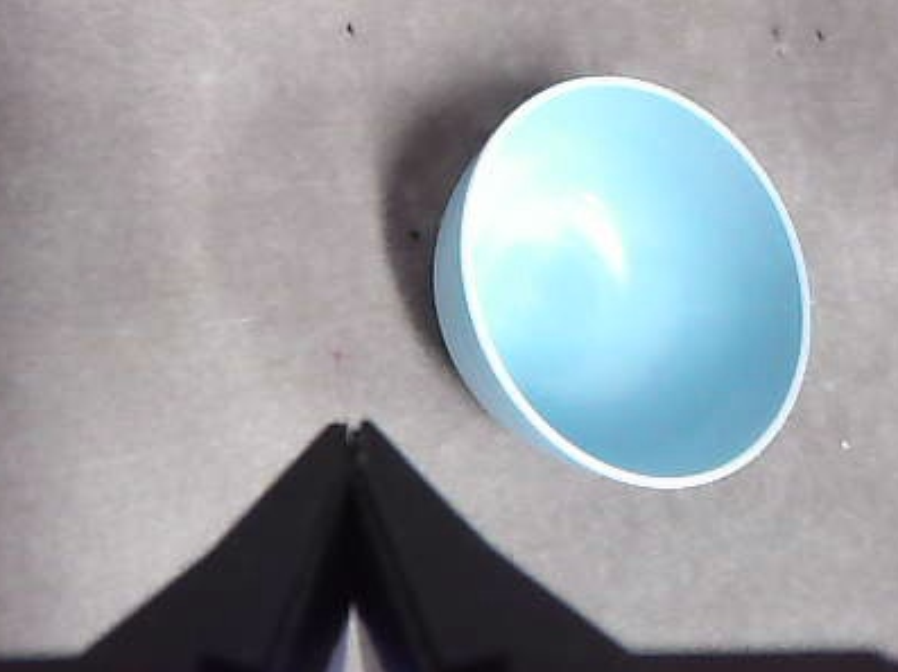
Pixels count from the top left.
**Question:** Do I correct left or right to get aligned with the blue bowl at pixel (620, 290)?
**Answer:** right

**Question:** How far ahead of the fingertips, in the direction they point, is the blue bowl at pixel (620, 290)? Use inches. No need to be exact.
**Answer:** about 8 in

